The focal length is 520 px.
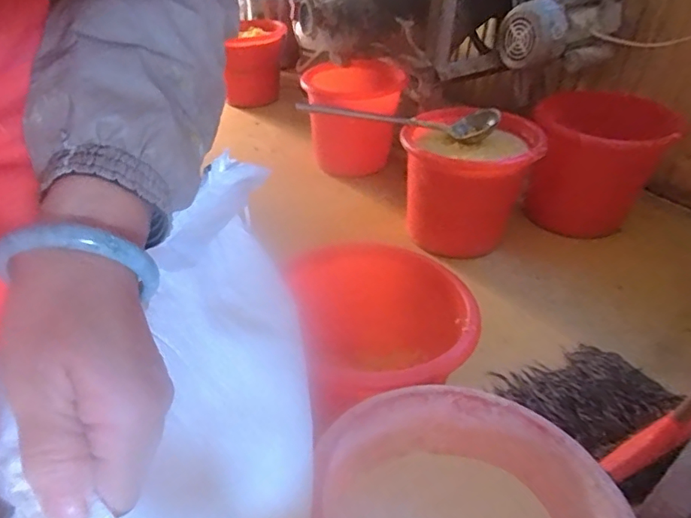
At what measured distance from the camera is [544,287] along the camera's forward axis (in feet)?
4.343

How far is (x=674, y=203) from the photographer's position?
1511 millimetres

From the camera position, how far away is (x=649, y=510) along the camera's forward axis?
0.618m

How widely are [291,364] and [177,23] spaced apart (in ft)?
0.838

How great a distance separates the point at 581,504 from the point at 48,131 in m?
0.636

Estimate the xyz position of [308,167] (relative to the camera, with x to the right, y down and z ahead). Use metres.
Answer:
(-0.131, -0.291, 1.722)

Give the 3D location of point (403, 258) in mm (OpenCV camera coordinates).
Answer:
(93, 3, 936)

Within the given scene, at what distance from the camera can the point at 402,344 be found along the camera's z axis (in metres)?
0.950

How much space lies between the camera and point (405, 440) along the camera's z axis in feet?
2.381

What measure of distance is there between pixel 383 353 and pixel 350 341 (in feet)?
0.239

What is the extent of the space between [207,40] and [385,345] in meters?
0.767

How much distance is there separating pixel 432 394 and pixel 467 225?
62.1cm

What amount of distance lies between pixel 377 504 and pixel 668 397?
2.113ft

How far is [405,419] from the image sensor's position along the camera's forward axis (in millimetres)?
702

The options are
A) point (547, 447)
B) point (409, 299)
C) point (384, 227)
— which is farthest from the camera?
point (384, 227)

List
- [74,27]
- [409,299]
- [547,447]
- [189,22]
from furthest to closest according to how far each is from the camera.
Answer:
1. [409,299]
2. [547,447]
3. [189,22]
4. [74,27]

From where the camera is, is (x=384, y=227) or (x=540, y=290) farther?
(x=384, y=227)

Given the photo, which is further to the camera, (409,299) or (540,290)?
(540,290)

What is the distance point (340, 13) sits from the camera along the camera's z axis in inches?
57.76

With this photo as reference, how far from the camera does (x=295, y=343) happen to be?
1.381 feet

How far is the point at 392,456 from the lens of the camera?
0.721 meters

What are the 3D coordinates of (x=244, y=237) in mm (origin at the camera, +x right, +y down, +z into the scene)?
(-92, -18, 460)

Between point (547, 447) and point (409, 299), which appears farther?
point (409, 299)
